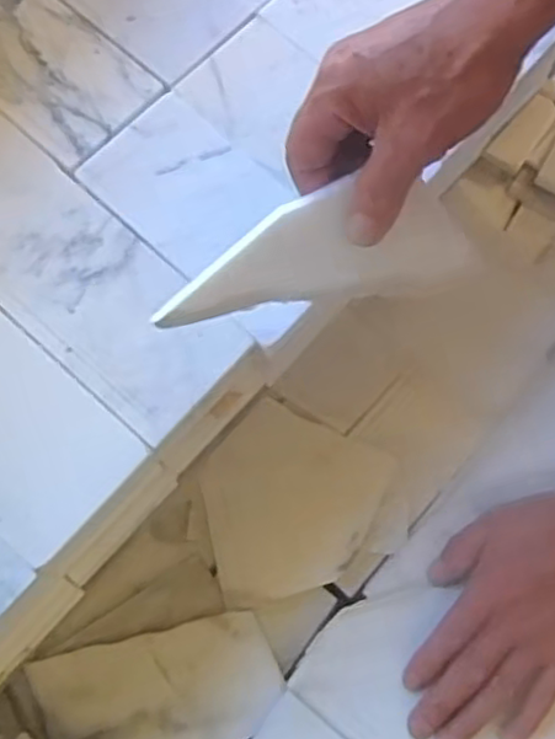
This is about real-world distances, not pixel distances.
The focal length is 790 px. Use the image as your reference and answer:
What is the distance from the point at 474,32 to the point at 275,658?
0.392 metres

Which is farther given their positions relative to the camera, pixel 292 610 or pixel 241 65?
pixel 292 610

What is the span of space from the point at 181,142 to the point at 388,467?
0.267m

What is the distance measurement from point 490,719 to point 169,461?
9.61 inches

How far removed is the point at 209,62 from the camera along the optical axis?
458 millimetres

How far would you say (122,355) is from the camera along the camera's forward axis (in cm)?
41.9

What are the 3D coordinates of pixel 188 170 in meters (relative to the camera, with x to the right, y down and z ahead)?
(-0.050, -0.113, 0.439)

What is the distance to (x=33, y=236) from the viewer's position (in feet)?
1.417

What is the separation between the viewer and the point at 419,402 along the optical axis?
1.909 feet

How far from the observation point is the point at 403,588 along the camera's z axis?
0.524 meters

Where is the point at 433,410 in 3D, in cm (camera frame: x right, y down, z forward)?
(11.5, 2.9, 57.8)

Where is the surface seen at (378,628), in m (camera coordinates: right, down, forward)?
(0.065, 0.161, 0.516)

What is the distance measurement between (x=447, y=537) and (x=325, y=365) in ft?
0.497

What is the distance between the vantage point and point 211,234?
1.412 ft

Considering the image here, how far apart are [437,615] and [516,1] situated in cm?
37.0

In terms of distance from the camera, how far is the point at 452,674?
488 millimetres

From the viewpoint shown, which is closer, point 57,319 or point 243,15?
point 57,319

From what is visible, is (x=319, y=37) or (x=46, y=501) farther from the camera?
(x=319, y=37)

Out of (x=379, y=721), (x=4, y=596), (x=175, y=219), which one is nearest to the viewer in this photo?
(x=4, y=596)

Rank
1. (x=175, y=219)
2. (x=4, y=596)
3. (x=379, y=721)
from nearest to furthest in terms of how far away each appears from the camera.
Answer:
(x=4, y=596) → (x=175, y=219) → (x=379, y=721)

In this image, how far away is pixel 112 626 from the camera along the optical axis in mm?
540

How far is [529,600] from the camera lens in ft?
1.588

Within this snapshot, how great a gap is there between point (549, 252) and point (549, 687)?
0.312 metres
